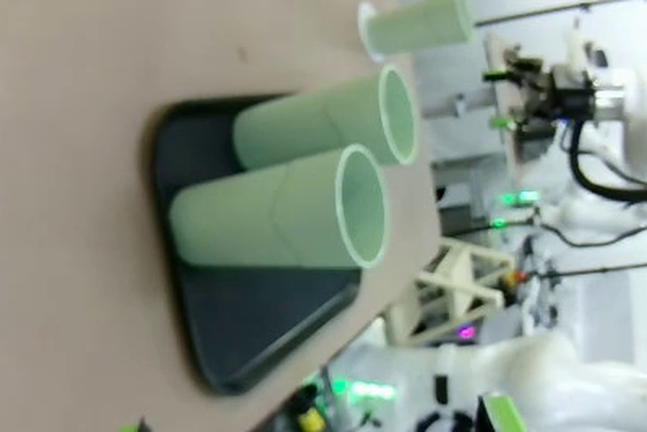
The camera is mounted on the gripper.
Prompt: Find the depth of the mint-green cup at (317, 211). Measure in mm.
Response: about 388 mm

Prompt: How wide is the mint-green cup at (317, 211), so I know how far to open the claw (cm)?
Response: about 7.2 cm

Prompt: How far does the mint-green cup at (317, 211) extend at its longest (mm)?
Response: about 172 mm

